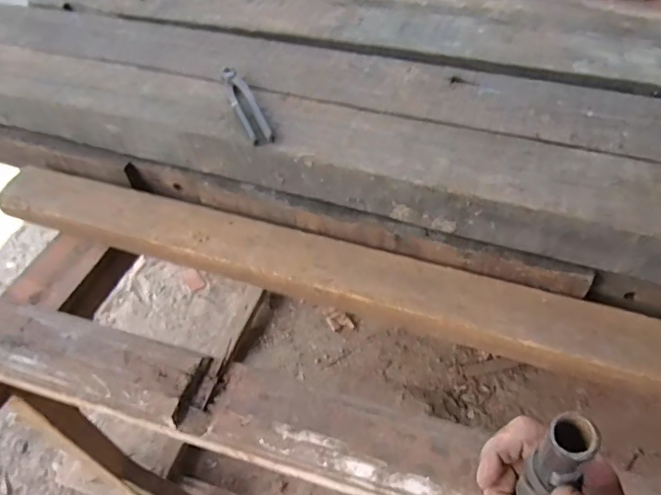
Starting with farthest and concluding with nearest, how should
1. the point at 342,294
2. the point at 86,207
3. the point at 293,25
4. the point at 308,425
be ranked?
the point at 293,25
the point at 86,207
the point at 342,294
the point at 308,425

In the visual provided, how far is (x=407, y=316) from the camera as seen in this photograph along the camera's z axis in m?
0.694

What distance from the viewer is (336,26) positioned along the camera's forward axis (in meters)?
0.972

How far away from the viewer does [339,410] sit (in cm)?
60.2

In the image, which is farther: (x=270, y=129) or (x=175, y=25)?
(x=175, y=25)

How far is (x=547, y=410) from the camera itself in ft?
4.564

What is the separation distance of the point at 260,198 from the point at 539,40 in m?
0.573

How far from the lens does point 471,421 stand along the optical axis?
1.384 m

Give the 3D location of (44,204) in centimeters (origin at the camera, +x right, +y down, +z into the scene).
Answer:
(-48.7, -7.3, 85.1)

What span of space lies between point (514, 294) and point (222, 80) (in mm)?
589

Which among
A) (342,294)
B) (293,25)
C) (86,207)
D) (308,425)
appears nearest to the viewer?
(308,425)

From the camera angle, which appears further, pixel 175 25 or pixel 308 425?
pixel 175 25

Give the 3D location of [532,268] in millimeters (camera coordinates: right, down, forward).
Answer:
(281, 29, 696)

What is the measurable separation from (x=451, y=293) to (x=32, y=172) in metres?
0.765

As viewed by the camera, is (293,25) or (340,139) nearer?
(340,139)

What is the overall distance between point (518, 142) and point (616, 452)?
105.0 cm

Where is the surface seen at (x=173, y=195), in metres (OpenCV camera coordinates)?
(-0.284, -0.095, 0.907)

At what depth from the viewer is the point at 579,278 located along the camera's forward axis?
0.679 metres

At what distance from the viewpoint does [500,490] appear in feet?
1.057

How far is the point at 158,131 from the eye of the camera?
0.815 metres

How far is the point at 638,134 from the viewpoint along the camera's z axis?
728mm

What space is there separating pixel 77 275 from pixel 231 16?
23.72 inches

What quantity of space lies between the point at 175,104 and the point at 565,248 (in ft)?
2.100
